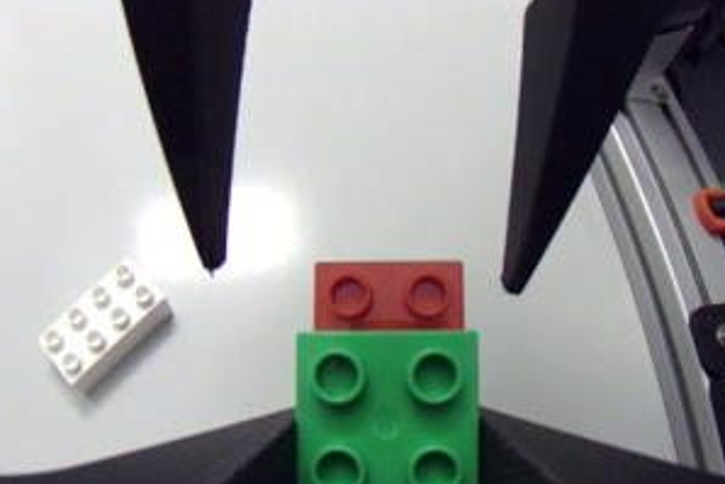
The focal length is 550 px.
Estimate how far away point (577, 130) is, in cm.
10.4
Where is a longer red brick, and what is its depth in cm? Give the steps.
Pixel: (388, 295)
Edge pixels: (312, 295), (463, 295)
Span in the image = 463 - 312 = 151 px
Real span ≈ 3.3 cm
Distance = focal length × real span / span in the image = 550 × 3.3 / 151 = 12.0 cm
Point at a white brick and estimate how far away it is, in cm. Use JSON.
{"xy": [105, 324], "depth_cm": 23.8}
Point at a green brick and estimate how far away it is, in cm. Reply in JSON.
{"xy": [388, 417], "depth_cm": 9.6}
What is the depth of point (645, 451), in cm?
26.8
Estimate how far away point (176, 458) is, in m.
0.07
